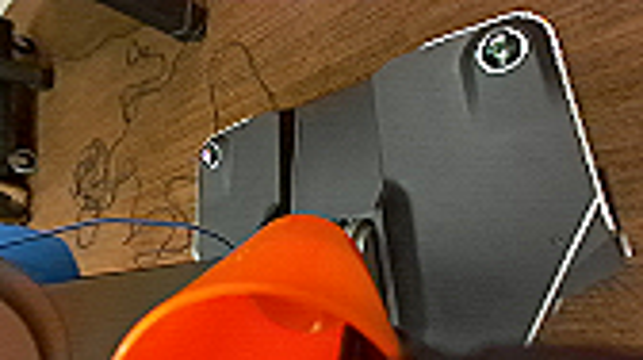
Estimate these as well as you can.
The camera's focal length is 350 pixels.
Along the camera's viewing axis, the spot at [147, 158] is 111.4 cm out.
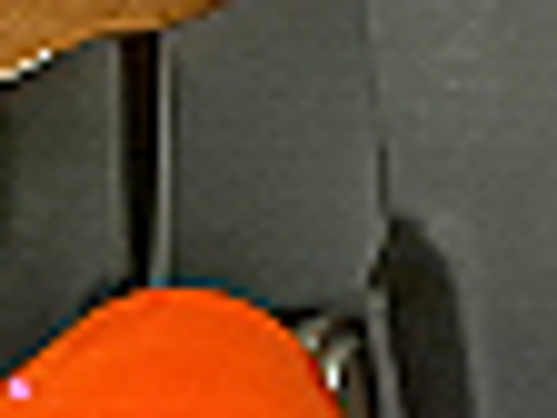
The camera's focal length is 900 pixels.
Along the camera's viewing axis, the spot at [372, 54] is 51.5 cm out.
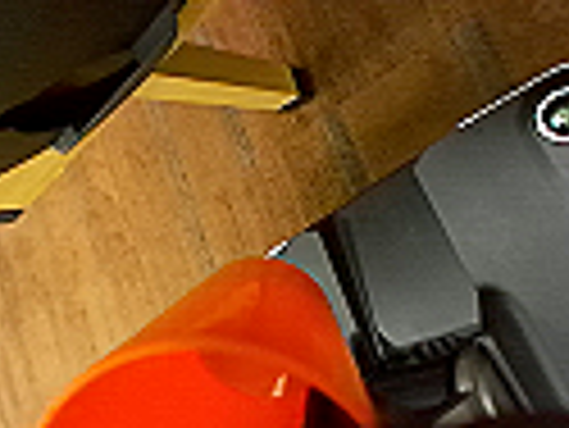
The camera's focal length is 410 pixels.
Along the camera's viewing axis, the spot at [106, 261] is 178.3 cm out.
